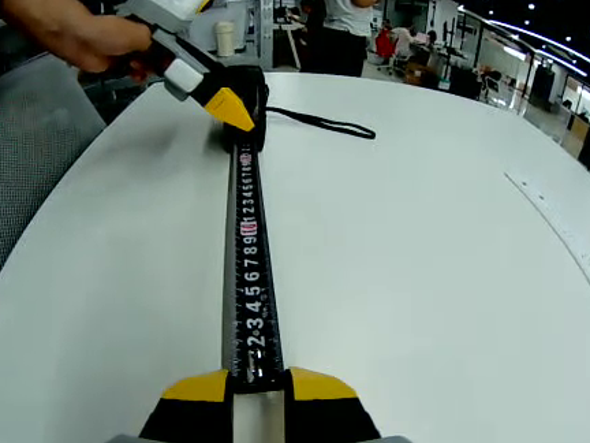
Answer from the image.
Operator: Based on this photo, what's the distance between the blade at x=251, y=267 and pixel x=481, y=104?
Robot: 0.877 m
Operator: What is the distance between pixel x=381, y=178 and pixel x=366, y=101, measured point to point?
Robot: 0.269 m
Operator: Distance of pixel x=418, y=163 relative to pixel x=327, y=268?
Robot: 0.204 m
